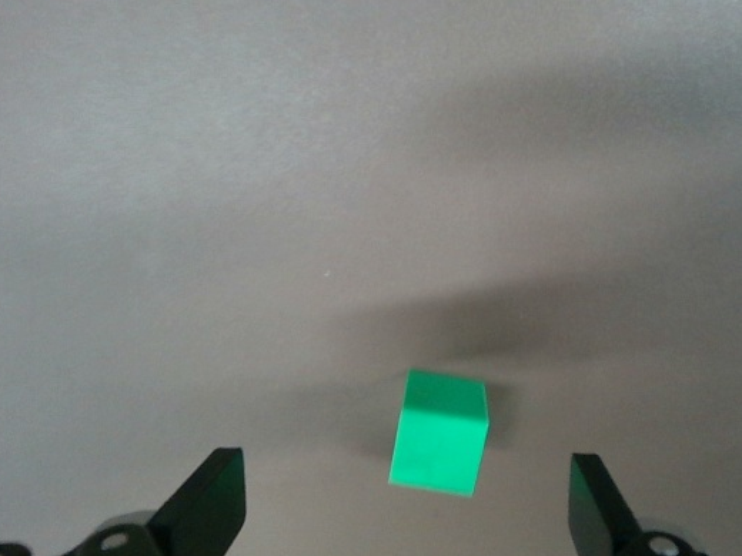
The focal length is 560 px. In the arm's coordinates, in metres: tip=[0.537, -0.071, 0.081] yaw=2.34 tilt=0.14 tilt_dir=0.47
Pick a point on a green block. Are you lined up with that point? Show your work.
Green block: at (443, 429)
Where the gripper would land: (424, 391)
Gap right in the picture ≈ 0.009 m
Gap up in the picture ≈ -0.011 m
Picture right, in the arm's axes = (cos(yaw), sin(yaw)) = (cos(2.34), sin(2.34)) = (-0.696, 0.718)
Picture up, in the arm's axes = (-sin(yaw), cos(yaw)) = (-0.718, -0.696)
Move = gap right × picture right + gap up × picture up = 0.009 × (-0.696, 0.718) + (-0.011) × (-0.718, -0.696) = (0.002, 0.014) m
Target = tip + move = (0.537, -0.071) + (0.002, 0.014) = (0.539, -0.057) m
Distance to move = √(0.002² + 0.014²) = 0.014 m
Lined up (within 0.02 m)? 0.014 < 0.02, so yes
